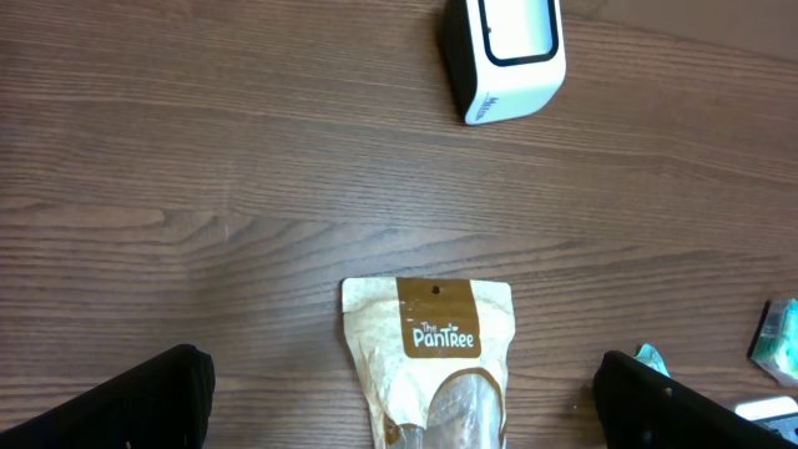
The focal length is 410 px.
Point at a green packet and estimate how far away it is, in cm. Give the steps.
Location: (774, 354)
Endpoints: (774, 302), (774, 376)
Span in the image = 376 - 302 = 74 px
True span: about 7.8 cm
Depth = focal length * true span / span in the image = 410 * 7.8 / 74 = 43.2 cm
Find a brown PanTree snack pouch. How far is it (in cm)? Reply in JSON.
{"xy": [428, 326], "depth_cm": 31.5}
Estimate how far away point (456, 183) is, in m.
0.378
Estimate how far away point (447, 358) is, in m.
0.311
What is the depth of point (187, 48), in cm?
34.0
